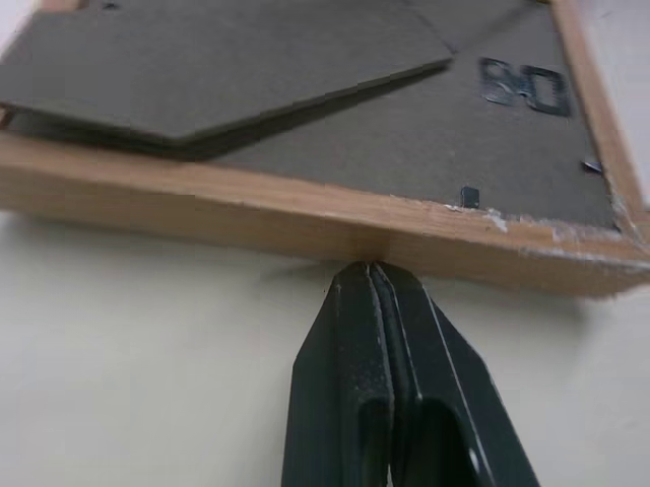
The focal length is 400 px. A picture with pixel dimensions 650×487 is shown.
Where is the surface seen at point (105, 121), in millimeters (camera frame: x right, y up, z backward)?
(-42, 24, -76)

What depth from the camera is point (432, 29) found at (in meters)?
0.13

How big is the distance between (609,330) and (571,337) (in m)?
0.01

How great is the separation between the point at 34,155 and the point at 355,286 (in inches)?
2.74

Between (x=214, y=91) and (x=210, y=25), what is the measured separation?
0.088ft

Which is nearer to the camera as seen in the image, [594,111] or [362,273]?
[362,273]

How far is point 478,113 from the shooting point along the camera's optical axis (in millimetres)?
117

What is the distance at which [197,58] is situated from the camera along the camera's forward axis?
92 millimetres

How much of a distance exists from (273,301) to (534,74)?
0.370ft

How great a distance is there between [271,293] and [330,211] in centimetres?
2.9

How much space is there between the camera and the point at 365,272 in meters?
0.08

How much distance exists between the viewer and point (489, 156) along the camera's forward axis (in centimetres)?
10.7

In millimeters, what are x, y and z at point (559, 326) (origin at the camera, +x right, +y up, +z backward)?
(64, -22, -109)

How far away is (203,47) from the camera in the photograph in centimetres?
9.5

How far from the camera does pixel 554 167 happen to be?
0.11 meters

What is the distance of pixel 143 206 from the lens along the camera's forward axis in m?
0.09

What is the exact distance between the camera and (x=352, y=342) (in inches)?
2.53

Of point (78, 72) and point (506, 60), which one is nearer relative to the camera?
point (78, 72)

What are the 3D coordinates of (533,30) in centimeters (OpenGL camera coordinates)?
(7.7, 7.9, -14.6)

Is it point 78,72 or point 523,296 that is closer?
point 78,72
